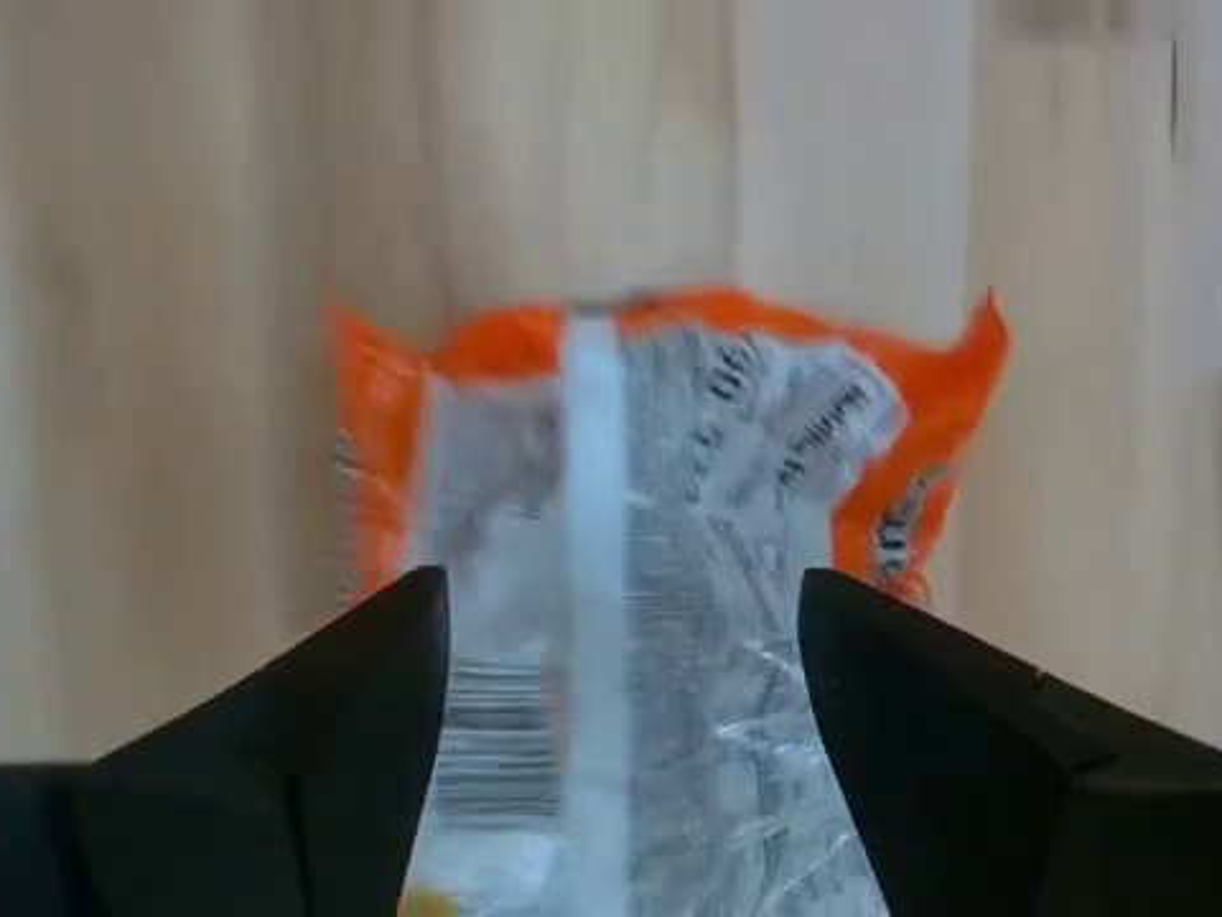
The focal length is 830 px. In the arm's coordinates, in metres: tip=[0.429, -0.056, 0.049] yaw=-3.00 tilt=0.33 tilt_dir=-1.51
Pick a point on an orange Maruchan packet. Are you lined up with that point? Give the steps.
Orange Maruchan packet: pixel (673, 447)
Going straight down, the gripper lands at: (615, 577)
Offset right in the image ≈ 0.009 m
Offset up in the image ≈ 0.021 m
Image right, in the arm's axes = (cos(yaw), sin(yaw)) = (cos(-3.00), sin(-3.00)) = (-0.990, -0.141)
Image up, in the arm's axes = (-sin(yaw), cos(yaw)) = (0.141, -0.990)
Move = offset right * image right + offset up * image up = 0.009 * (-0.990, -0.141) + 0.021 * (0.141, -0.990) = (-0.006, -0.022) m
New position = tip + move = (0.429, -0.056) + (-0.006, -0.022) = (0.423, -0.078) m
Length of the move = sqrt((-0.006)^2 + (-0.022)^2) = 0.023 m
Lined up (within 0.02 m)? 0.023 >= 0.02, so no
